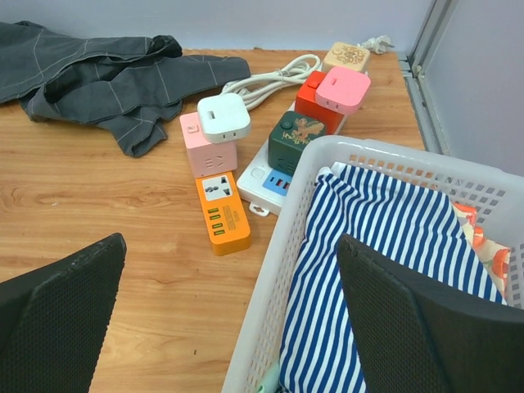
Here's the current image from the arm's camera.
Viewing this photo on a small screen that starts at the top and scrolls down, which of the white power strip located at [263, 182] or the white plug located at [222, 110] comes into view first? Format: JSON
Answer:
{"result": "the white plug"}
Compared with the white power strip located at [263, 182], which side edge of the frame is the pink-topped cube located at [342, 89] farther from, right or left? Format: JSON
Answer:
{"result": "left"}
Cropping slivers off the image's lower edge, which object is lost sooner, the white power strip located at [263, 182] or the white plug? Format: JSON
Answer:
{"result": "the white power strip"}
Which direction, left or right, should a viewer glance to move from the white plug over to the pink-topped cube located at [342, 89] in this picture? Format: JSON
Answer:
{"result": "right"}
